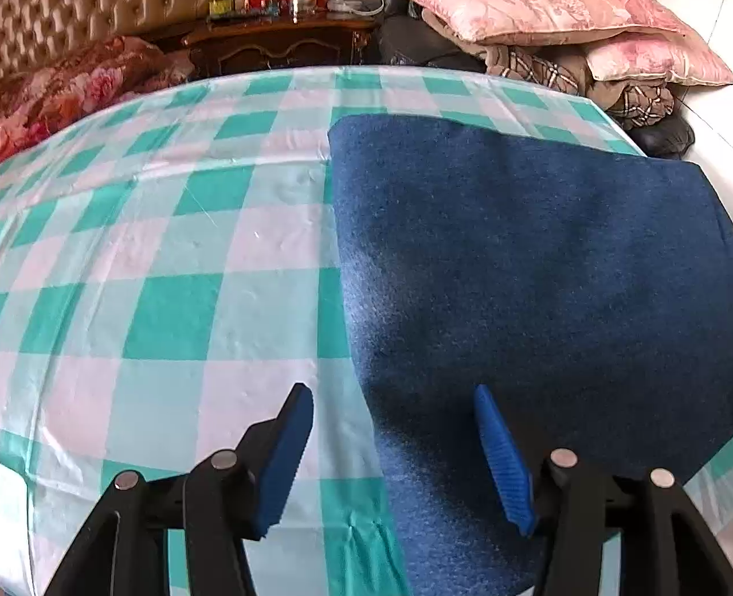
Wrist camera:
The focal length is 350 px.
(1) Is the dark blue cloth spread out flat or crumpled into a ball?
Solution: Spread out flat
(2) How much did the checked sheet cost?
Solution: I can't tell what the checked sheet cost from the photo.
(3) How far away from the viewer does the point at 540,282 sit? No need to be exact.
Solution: Maybe 16cm.
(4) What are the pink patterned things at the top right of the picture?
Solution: Pillows or cushions
